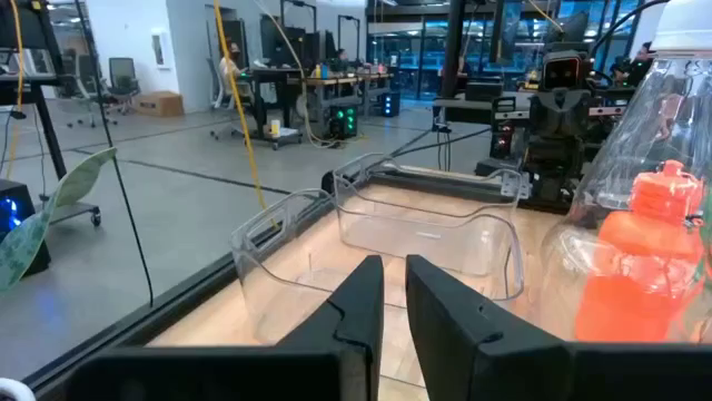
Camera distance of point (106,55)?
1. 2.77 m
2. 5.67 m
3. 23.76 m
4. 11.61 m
2. 5.67 m
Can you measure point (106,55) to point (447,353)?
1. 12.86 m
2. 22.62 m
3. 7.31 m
3. 7.31 m
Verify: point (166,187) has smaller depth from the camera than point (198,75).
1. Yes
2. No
1. Yes
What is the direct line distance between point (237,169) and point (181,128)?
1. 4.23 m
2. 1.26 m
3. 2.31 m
3. 2.31 m
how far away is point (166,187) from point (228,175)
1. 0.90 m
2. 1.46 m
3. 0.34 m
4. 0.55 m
4. 0.55 m
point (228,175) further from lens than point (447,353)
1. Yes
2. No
1. Yes
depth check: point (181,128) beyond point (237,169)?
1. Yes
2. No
1. Yes
